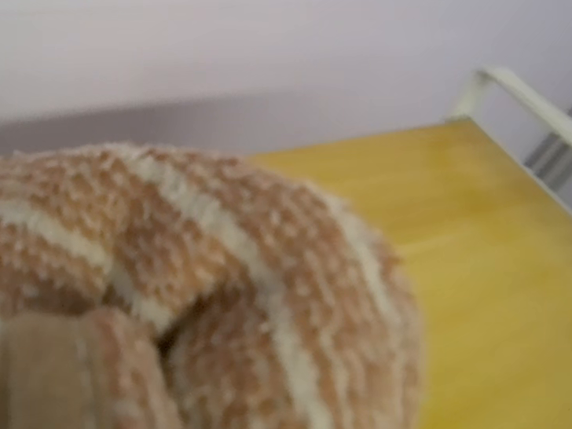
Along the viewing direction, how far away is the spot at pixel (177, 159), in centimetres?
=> 9.0 cm
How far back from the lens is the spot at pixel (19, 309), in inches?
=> 3.0 in
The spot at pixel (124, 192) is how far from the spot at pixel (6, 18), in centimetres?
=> 29.0 cm
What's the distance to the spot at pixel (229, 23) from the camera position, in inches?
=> 15.6 in
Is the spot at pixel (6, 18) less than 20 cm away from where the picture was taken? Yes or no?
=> no
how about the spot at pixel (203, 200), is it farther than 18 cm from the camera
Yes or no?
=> no
